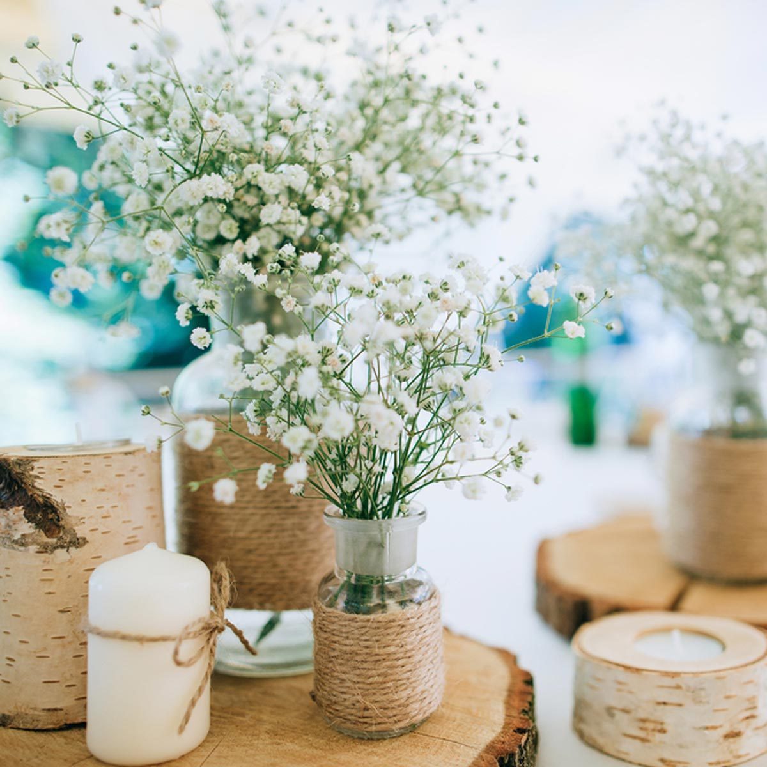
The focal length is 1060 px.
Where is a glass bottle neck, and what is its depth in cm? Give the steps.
Pixel: (374, 578)
Endpoints: (337, 576), (414, 575)
Size in pixels = √((414 − 337)² + (576 − 575)²) = 77 px
Actual size ≈ 3.3 cm
Distance from the camera = focal length × actual size ÷ size in pixels = 1060 × 3.3 ÷ 77 = 45.4 cm
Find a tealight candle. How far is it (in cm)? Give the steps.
Pixel: (679, 645)
Endpoints: (633, 643), (723, 647)
Size in pixels = √((723 − 633)² + (647 − 643)²) = 90 px
Actual size ≈ 4.2 cm
Distance from the camera = focal length × actual size ÷ size in pixels = 1060 × 4.2 ÷ 90 = 49.5 cm
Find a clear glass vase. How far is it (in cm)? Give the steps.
Pixel: (254, 520)
Endpoints: (224, 308), (279, 674)
Size in pixels = √((279 − 224)² + (674 − 308)²) = 370 px
Actual size ≈ 18.0 cm
Distance from the camera = focal length × actual size ÷ size in pixels = 1060 × 18.0 ÷ 370 = 51.6 cm
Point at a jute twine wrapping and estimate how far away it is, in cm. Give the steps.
Pixel: (253, 528)
Endpoints: (176, 440), (313, 598)
Size in pixels = √((313 − 176)² + (598 − 440)²) = 209 px
Actual size ≈ 10.1 cm
Distance from the camera = focal length × actual size ÷ size in pixels = 1060 × 10.1 ÷ 209 = 51.2 cm
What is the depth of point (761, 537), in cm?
63.8
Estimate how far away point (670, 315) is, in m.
0.684
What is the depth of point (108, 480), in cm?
46.4
